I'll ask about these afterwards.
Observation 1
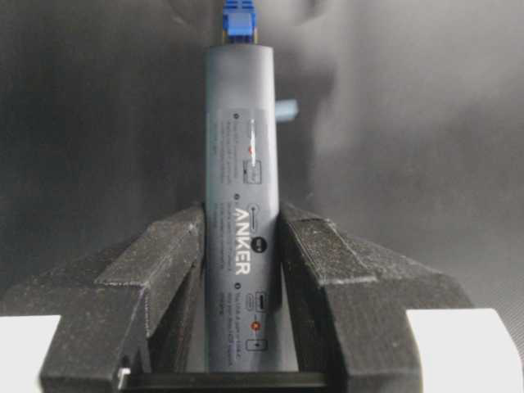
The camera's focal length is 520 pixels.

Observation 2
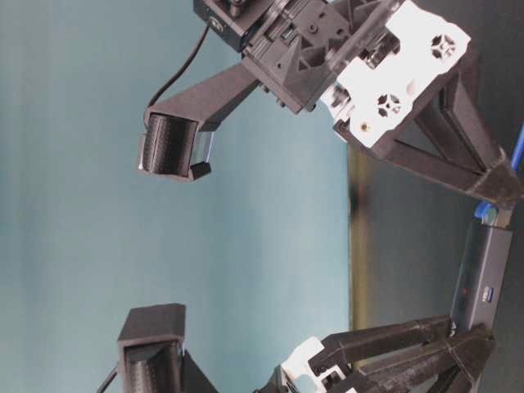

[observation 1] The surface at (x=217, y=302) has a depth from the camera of 14 centimeters.
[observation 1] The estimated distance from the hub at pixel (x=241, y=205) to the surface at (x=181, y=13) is 7 centimeters.
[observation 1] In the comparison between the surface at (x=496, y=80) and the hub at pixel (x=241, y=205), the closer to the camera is the hub at pixel (x=241, y=205).
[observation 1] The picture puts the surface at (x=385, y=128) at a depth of 17 centimeters.
